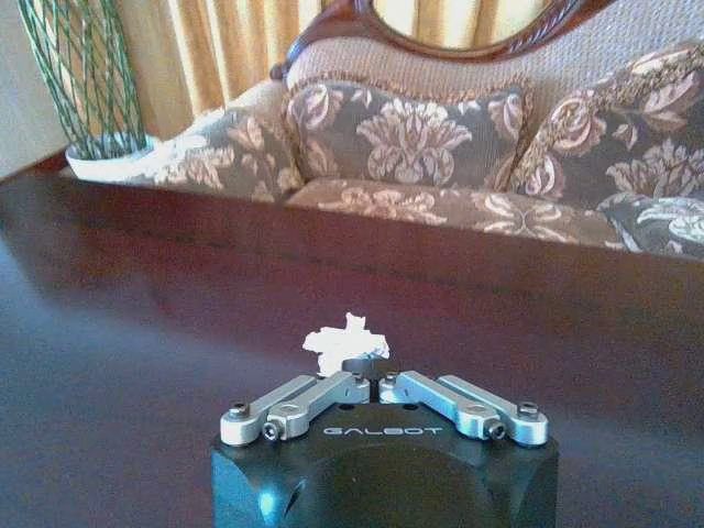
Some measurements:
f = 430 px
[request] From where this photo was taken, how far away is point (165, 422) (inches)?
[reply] The camera is 8.8 inches from point (165, 422).
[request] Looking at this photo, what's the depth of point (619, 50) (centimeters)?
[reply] The camera is 114.9 centimeters from point (619, 50).
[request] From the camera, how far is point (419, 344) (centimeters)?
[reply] Somewhere near 25.8 centimeters.
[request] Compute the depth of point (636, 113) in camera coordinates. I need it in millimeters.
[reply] Maybe 1040 millimeters.
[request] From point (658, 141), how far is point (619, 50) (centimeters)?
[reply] It comes to 30.1 centimeters.
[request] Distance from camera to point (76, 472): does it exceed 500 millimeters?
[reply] no
